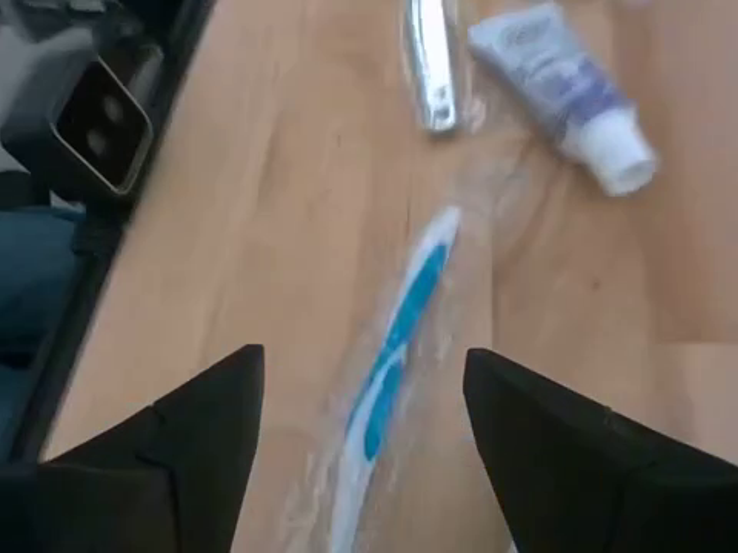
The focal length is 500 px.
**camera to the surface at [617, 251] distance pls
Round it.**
7 inches

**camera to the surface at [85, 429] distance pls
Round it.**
7 inches

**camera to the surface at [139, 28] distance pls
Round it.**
9 inches

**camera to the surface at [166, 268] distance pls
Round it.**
8 inches

